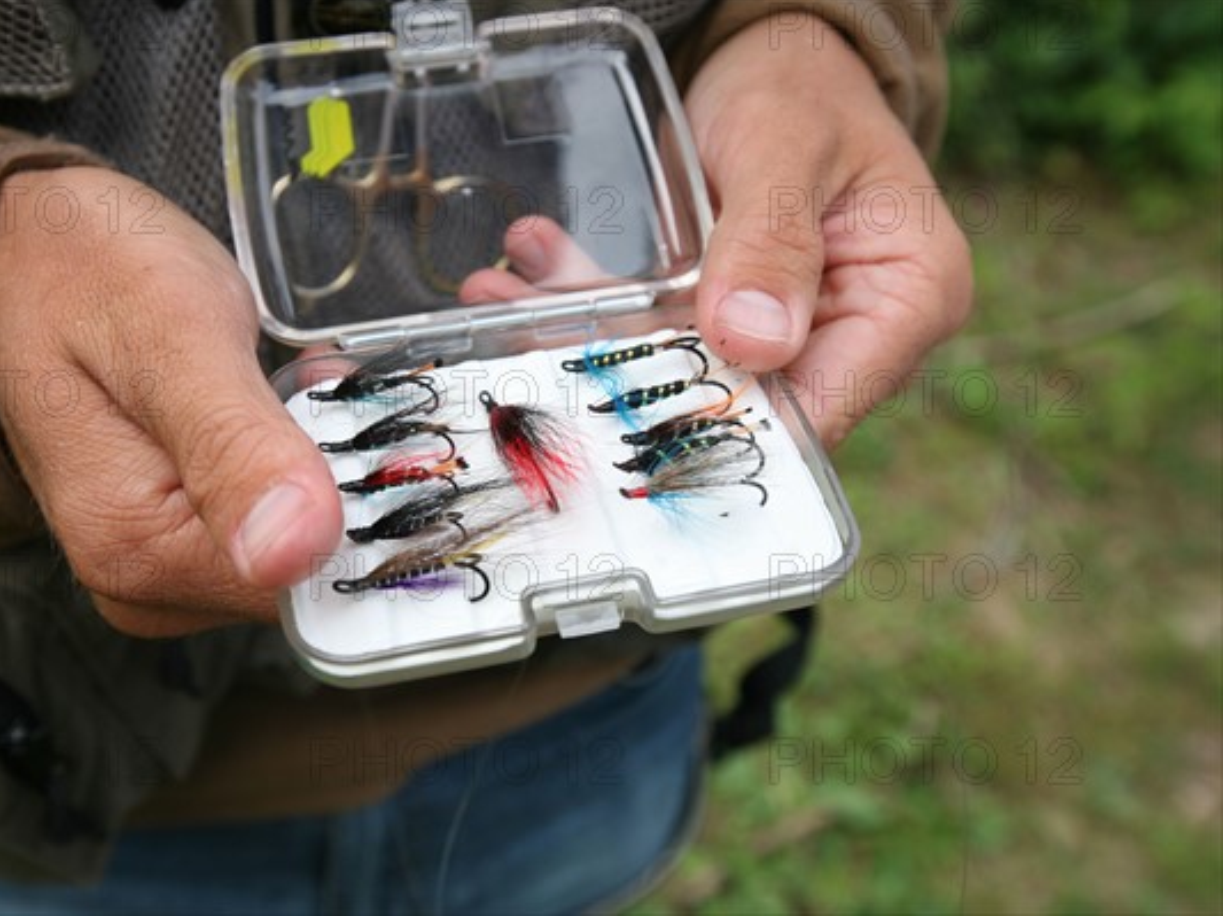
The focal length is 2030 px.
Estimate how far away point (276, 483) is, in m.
0.350
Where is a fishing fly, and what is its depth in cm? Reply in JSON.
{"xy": [427, 565], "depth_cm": 37.6}
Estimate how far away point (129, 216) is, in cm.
39.6
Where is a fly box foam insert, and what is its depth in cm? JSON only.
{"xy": [586, 526], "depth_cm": 38.9}
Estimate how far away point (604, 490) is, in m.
0.397
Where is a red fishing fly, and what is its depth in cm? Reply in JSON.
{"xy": [533, 448], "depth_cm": 40.1}
